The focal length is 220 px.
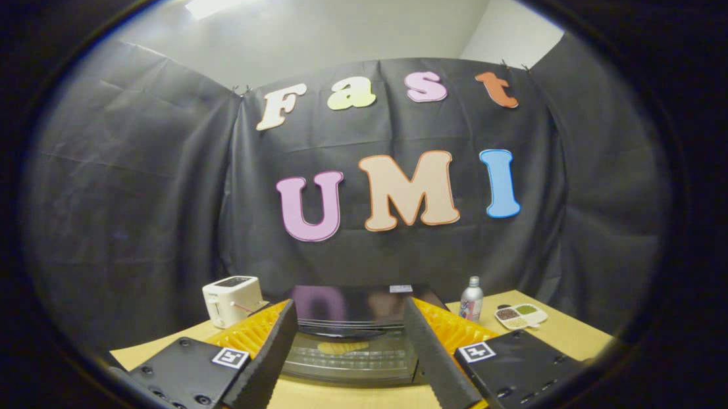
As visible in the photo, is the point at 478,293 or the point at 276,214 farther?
the point at 276,214

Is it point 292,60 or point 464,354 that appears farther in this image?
point 292,60

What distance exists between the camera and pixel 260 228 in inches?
34.42

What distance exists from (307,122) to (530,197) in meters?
1.058

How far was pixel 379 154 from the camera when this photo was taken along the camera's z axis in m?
0.823

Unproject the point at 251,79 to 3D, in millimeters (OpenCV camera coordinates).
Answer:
(-719, -968, 1044)

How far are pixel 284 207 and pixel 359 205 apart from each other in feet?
1.070

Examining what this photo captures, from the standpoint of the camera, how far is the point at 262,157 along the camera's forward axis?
934mm

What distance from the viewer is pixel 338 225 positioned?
815mm

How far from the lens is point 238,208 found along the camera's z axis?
35.49 inches

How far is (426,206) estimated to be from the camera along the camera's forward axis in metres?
0.764

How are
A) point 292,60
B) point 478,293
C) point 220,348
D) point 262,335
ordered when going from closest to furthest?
point 220,348 → point 262,335 → point 478,293 → point 292,60

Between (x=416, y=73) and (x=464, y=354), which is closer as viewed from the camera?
(x=464, y=354)

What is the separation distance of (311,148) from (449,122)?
604 mm

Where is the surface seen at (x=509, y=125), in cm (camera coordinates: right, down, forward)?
(66.1, -41.8, 74.5)

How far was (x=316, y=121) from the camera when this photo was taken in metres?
0.910

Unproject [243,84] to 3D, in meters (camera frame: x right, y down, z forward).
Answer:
(-0.778, -0.947, 1.056)

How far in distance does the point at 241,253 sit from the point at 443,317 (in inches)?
39.78

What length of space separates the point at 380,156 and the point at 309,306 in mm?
655

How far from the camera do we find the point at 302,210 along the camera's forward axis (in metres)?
0.854

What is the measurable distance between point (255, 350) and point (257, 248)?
3.017 ft

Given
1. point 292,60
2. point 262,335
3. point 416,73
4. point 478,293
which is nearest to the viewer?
point 262,335

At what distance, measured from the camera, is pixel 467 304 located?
1.507 ft
